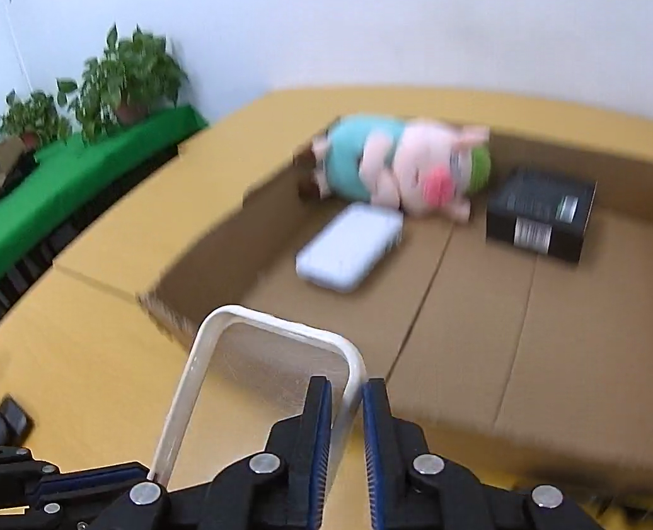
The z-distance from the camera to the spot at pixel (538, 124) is 60.5 centimeters.
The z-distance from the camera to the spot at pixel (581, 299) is 28.3 centimeters.
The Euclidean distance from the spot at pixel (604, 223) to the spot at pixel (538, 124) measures 34.3 centimeters.
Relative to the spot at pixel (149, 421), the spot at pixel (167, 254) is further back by 18.5 centimeters.
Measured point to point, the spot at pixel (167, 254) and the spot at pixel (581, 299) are 46.4 centimeters apart.
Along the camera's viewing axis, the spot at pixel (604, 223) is 35.0 centimeters out.
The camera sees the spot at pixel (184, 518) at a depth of 6.2 centimeters.
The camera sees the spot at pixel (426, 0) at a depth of 70.3 centimeters.
